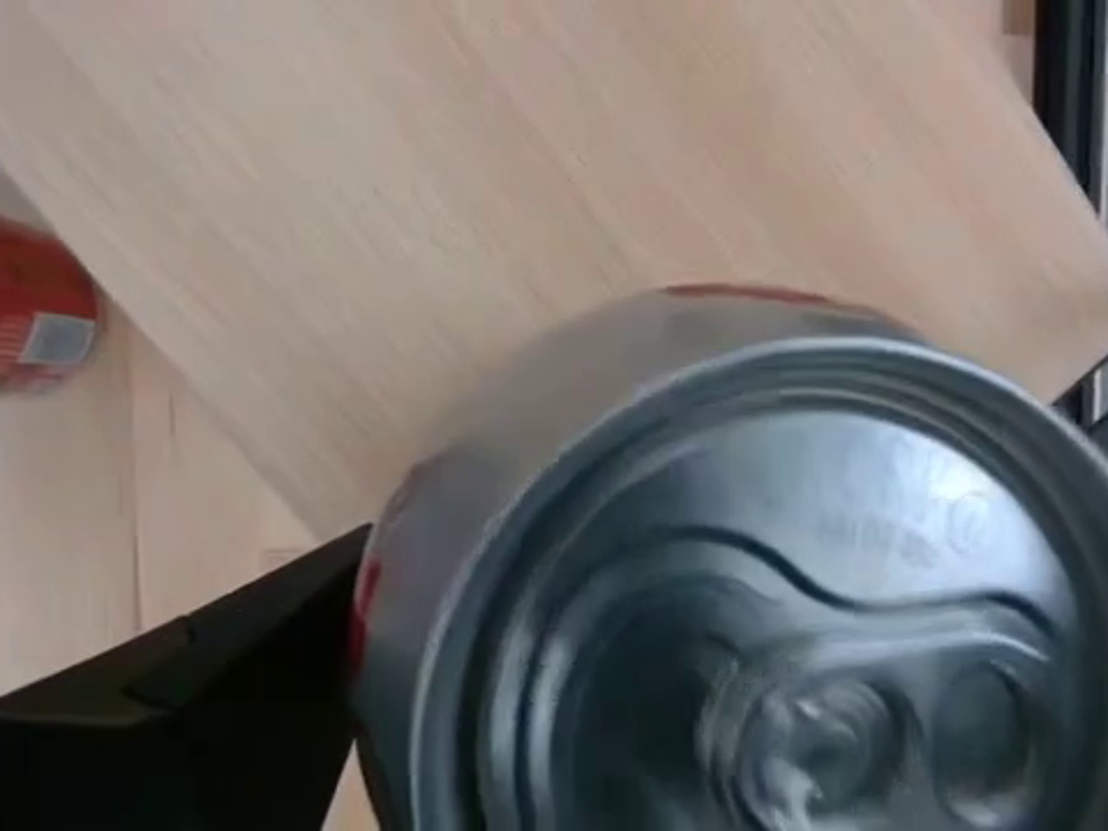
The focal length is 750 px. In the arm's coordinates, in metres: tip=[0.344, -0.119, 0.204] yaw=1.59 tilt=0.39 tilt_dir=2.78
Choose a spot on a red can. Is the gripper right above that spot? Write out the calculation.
Red can: pixel (783, 603)
Spot straight below the gripper: (666, 548)
Gap right in the picture ≈ -0.002 m
Gap up in the picture ≈ 0.003 m
Picture right, in the arm's axes = (cos(yaw), sin(yaw)) = (cos(1.59), sin(1.59)) = (-0.019, 1.000)
Picture up, in the arm's axes = (-sin(yaw), cos(yaw)) = (-1.000, -0.019)
Move = gap right × picture right + gap up × picture up = -0.002 × (-0.019, 1.000) + 0.003 × (-1.000, -0.019) = (-0.003, -0.002) m
New position = tip + move = (0.344, -0.119) + (-0.003, -0.002) = (0.341, -0.121) m
Length of the move = √((-0.003)² + (-0.002)²) = 0.004 m
Lined up (within 0.02 m)? 0.004 < 0.02, so yes
